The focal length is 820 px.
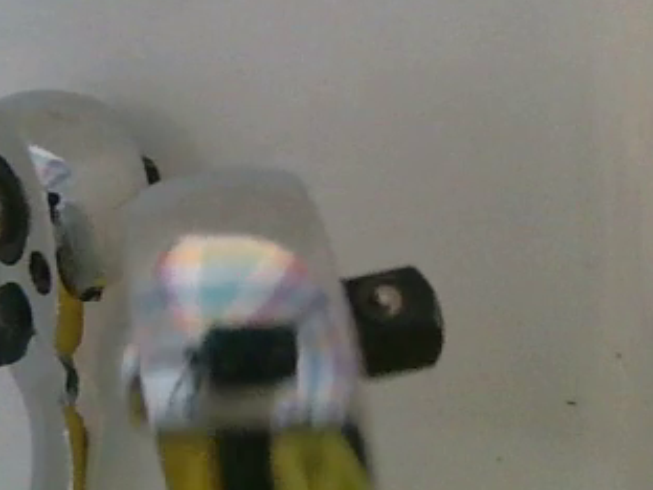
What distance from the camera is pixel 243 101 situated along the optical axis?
11.0cm

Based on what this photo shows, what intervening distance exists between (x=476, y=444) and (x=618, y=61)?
5.3 centimetres

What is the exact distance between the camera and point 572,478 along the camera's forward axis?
11.1 centimetres

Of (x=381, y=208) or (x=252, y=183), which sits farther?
(x=381, y=208)

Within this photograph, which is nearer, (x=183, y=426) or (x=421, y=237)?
(x=183, y=426)

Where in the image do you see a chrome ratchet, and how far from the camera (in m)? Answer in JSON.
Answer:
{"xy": [233, 348], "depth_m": 0.060}

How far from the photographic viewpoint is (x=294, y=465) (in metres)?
0.060

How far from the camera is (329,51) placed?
108 millimetres

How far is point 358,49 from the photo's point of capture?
107 millimetres

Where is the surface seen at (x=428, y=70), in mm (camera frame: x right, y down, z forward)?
(13, -23, 107)

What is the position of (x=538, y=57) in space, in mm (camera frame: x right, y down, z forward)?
(27, -24, 106)

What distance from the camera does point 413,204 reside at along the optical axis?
0.361 feet

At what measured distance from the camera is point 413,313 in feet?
0.233

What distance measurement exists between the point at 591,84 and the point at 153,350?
71mm

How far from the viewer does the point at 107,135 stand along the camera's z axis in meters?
0.096

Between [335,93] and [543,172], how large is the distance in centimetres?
2.9
